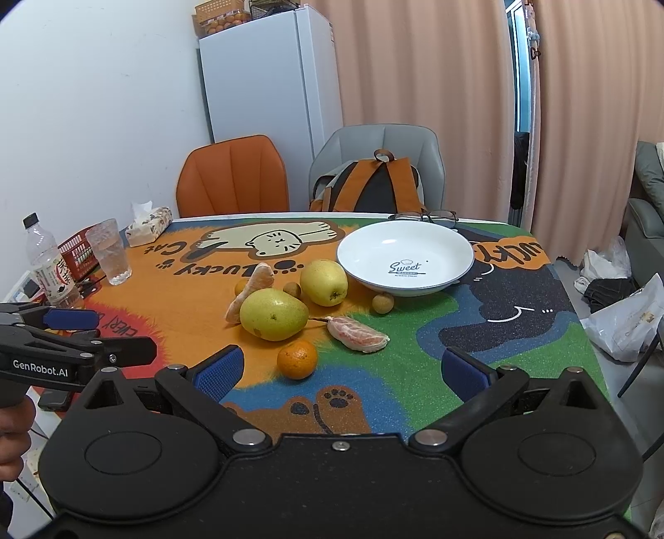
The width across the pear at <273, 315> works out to 7.4cm.
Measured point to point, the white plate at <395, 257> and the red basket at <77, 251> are 72.0cm apart.
